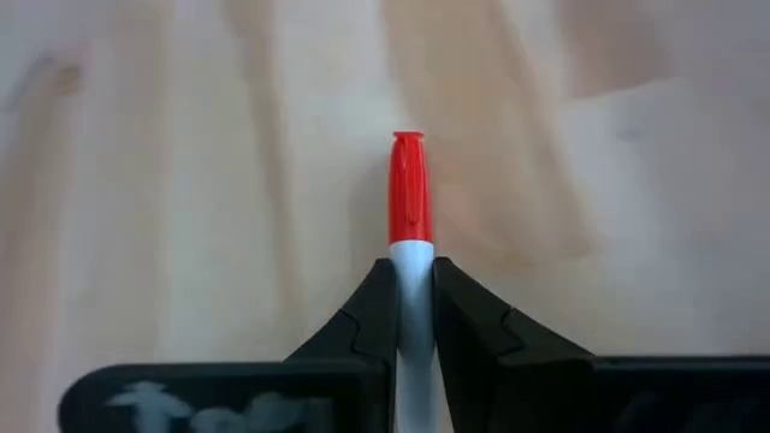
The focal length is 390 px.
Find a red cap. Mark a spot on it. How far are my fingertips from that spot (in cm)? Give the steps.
Where the fingertips would meet: pixel (420, 282), depth ≈ 10.9 cm
Red cap: pixel (408, 191), depth ≈ 10.3 cm
Ahead = object depth - fingertip depth = 10.3 - 10.9 = -0.6 cm
Right of the fingertips ≈ -0.4 cm
Down from the fingertips ≈ -2.5 cm
Straight-line distance = √(ahead² + right² + down²) = √((-0.6)² + (-0.4)² + (-2.5)²) = 2.6 cm
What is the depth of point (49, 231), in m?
0.14
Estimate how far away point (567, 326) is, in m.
0.10
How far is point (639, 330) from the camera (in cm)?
9.4
